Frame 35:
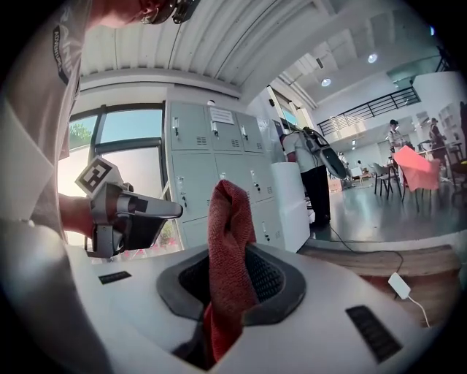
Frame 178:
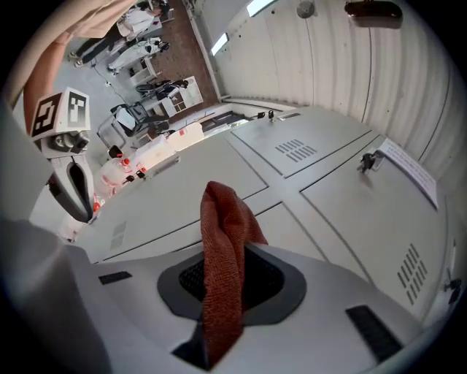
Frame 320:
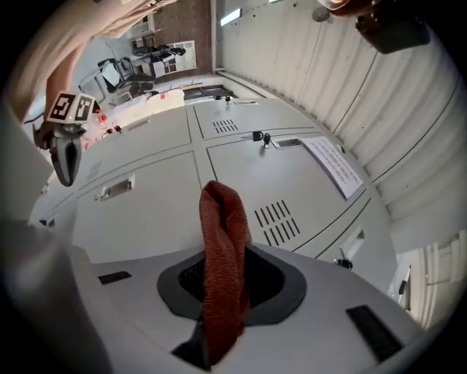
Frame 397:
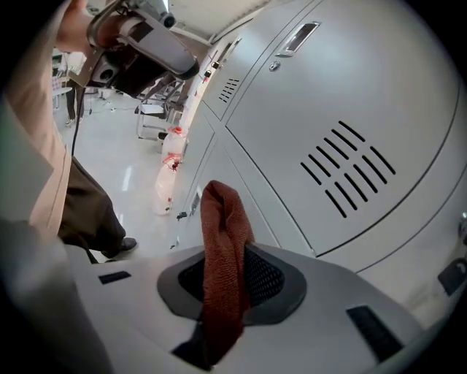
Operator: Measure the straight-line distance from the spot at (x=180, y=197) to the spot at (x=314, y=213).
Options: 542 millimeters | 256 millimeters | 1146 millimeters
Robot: 542 millimeters
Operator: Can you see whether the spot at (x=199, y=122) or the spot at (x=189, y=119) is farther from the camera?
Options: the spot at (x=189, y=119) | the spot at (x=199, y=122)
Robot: the spot at (x=189, y=119)
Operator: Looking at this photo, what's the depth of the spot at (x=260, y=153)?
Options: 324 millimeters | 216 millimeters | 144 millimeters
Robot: 144 millimeters
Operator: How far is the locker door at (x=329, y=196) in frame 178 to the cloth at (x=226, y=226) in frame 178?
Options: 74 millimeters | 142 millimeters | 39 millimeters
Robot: 142 millimeters
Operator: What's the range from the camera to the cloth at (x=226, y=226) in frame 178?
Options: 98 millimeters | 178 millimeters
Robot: 98 millimeters
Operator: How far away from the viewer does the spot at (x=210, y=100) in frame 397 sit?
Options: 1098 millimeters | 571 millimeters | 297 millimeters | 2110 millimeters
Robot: 297 millimeters
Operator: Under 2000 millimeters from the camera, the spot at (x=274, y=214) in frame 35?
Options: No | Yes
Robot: Yes
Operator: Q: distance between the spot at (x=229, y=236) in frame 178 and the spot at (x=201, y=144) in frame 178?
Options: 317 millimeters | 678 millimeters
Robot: 317 millimeters
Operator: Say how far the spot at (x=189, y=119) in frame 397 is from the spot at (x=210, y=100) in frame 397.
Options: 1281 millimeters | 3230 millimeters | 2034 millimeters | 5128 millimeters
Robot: 1281 millimeters
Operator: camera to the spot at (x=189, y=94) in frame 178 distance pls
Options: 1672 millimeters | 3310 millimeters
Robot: 3310 millimeters
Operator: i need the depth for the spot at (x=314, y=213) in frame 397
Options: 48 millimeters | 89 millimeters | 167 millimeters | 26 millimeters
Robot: 89 millimeters
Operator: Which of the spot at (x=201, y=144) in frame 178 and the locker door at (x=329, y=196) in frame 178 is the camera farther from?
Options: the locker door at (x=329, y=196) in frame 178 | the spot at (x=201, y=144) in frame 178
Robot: the spot at (x=201, y=144) in frame 178
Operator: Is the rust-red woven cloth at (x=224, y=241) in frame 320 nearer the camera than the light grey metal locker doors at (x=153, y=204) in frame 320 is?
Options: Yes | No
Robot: Yes
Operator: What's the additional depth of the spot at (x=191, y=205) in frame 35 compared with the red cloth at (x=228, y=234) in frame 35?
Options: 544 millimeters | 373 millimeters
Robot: 544 millimeters
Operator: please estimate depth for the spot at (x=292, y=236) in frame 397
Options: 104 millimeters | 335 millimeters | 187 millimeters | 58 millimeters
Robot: 104 millimeters
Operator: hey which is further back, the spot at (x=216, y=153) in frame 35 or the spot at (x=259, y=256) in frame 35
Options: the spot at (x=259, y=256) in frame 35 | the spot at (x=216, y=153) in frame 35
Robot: the spot at (x=216, y=153) in frame 35
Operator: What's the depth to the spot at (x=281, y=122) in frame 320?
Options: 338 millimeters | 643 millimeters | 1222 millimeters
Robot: 338 millimeters
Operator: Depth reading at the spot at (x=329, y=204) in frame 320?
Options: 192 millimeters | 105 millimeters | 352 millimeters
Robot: 192 millimeters
